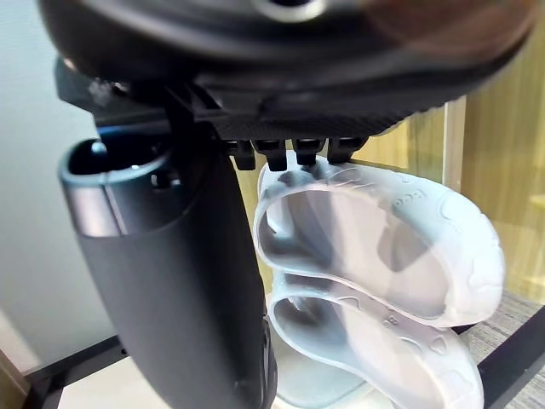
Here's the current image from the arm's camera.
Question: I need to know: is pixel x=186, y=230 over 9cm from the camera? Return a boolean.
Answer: False

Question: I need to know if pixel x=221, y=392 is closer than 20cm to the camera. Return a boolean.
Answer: True

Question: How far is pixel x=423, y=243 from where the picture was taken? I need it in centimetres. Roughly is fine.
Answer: 8cm

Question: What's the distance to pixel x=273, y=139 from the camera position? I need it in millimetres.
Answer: 69mm

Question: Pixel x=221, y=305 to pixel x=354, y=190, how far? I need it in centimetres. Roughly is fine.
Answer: 6cm

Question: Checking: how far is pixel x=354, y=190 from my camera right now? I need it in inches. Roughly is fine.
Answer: 4in

